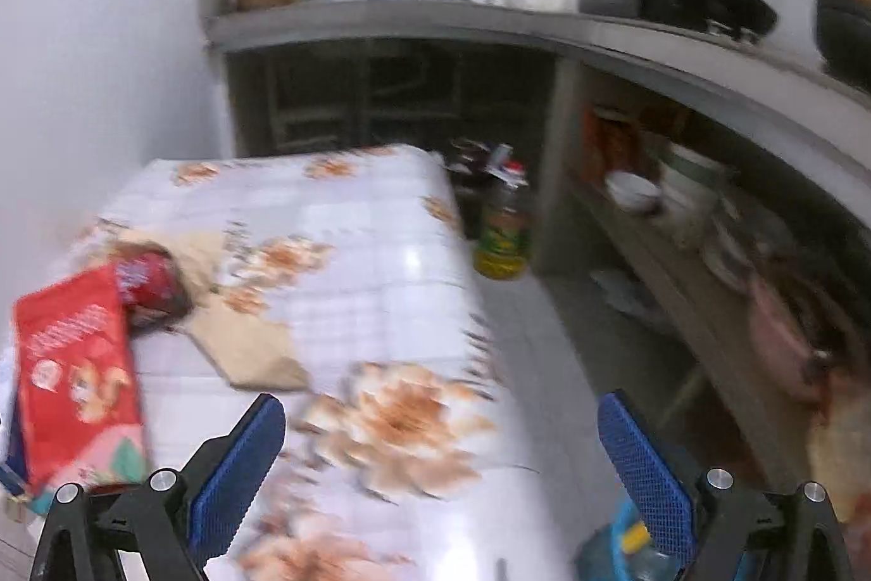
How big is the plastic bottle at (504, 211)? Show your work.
True span ≈ 33.4 cm
Opposite edges: (498, 278), (510, 160)
Span in the image = √((510 − 498)² + (278 − 160)²) = 119 px
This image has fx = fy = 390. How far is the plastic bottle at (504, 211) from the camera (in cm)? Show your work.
Depth = focal length × true span / span in the image = 390 × 33.4 / 119 = 109.5 cm
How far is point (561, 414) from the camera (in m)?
0.77
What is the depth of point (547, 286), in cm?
112.5
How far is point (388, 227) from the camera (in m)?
0.42
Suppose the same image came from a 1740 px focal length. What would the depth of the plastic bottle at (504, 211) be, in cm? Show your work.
Depth = focal length × true span / span in the image = 1740 × 33.4 / 119 = 488.4 cm
